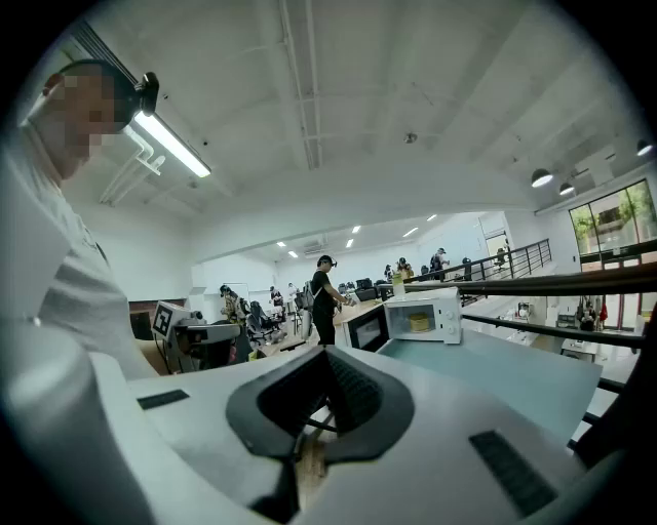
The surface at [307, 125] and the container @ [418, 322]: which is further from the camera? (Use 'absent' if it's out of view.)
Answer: the surface at [307, 125]
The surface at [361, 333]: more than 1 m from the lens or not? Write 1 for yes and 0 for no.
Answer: 0
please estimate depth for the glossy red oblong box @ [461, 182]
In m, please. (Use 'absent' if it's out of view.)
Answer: absent
